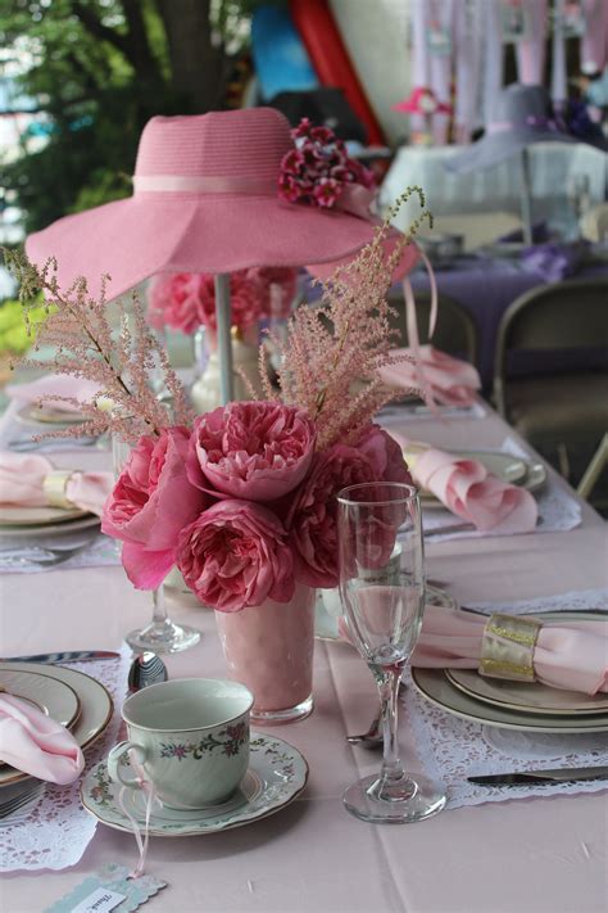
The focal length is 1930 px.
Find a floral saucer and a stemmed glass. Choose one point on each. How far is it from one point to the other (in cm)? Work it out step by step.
Floral saucer: pixel (237, 812), depth ≈ 123.2 cm
Stemmed glass: pixel (384, 631), depth ≈ 125.0 cm
Gap across the image ≈ 14.7 cm
Depth gap = 125.0 − 123.2 = 1.8 cm
Total distance = √(gap across the image² + depth gap²) = √(14.7² + 1.8²) = 14.8 cm
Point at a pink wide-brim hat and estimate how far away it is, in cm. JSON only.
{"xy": [203, 208], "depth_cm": 180.1}
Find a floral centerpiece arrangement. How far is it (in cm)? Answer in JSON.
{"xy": [245, 462], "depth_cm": 129.9}
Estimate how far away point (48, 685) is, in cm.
142.5
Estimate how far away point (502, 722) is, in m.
1.326
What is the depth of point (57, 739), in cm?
128.6
